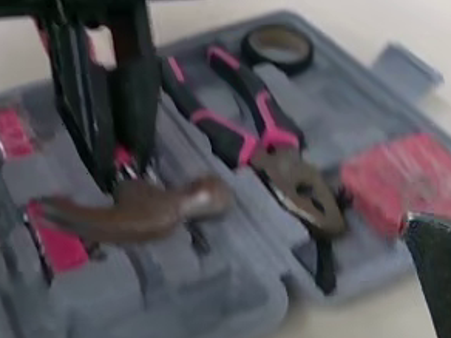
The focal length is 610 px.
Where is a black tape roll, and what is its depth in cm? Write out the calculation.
Position in the image: (278, 48)
Edge pixels: (243, 38), (312, 55)
Apparent size = √((312 − 243)² + (55 − 38)²) = 71 px
Actual size ≈ 4.4 cm
Distance = focal length × actual size ÷ apparent size = 610 × 4.4 ÷ 71 = 37.8 cm
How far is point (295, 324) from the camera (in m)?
0.260
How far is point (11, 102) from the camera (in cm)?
36.0
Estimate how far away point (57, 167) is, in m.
0.322
